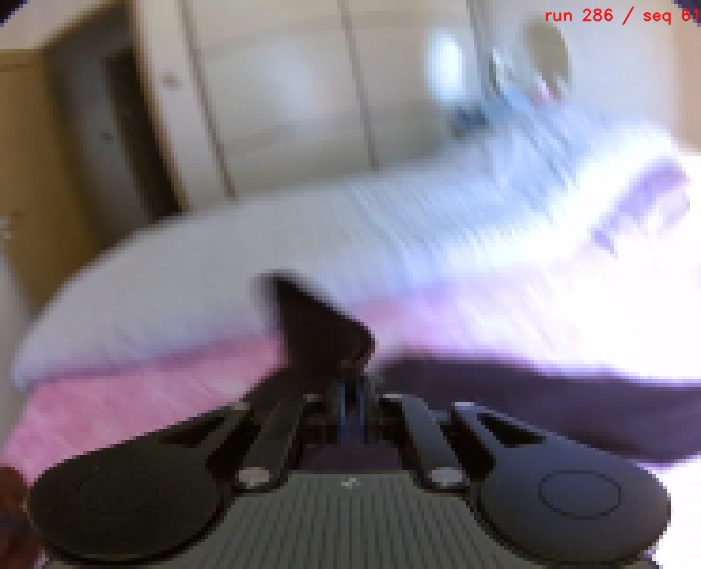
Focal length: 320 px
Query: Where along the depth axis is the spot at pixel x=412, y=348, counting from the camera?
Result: 48.1 centimetres
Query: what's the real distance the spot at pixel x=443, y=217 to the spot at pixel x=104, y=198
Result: 234.1 centimetres
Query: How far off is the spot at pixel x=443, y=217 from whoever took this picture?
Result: 60.5 centimetres
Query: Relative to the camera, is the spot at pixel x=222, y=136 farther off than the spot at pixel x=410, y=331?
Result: yes
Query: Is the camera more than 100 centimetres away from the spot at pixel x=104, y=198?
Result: yes
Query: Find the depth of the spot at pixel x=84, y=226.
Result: 161.6 centimetres
